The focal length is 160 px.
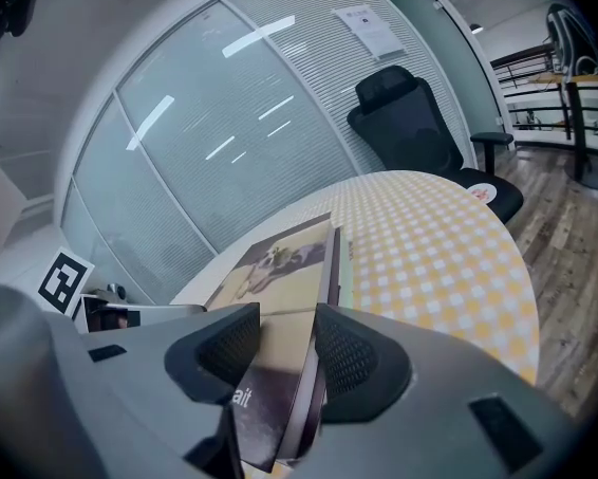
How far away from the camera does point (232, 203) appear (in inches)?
37.08

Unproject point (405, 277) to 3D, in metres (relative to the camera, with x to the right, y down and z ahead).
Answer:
(0.110, 0.040, 0.150)

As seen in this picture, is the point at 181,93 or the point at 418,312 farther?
the point at 181,93

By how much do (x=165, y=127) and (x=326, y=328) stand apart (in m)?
1.322

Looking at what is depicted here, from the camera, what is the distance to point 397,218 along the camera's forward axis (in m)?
0.233

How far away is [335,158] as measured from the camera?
2.876 feet

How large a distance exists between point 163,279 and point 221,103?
58.56 inches

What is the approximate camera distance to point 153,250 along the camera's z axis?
102.8cm

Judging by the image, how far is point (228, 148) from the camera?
807 mm

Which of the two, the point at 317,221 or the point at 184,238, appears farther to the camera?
the point at 184,238

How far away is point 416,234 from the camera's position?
184mm

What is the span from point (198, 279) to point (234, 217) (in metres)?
0.470

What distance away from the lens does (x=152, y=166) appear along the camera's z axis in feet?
2.547

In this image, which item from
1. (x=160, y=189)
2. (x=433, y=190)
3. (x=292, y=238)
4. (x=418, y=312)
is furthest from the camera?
(x=160, y=189)

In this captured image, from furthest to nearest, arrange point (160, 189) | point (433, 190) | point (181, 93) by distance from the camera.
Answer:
point (160, 189) > point (181, 93) > point (433, 190)

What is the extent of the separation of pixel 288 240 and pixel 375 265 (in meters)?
0.110

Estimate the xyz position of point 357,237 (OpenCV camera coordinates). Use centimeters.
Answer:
(9.7, -0.3, 25.8)

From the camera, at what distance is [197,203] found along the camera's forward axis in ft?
3.018

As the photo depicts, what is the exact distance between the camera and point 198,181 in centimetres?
86.5

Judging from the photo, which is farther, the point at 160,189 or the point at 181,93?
the point at 160,189

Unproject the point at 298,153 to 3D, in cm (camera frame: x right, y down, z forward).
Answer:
(0.2, -49.7, 85.4)

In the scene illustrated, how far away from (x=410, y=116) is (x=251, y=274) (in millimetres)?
1039

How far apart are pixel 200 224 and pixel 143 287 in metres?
1.105
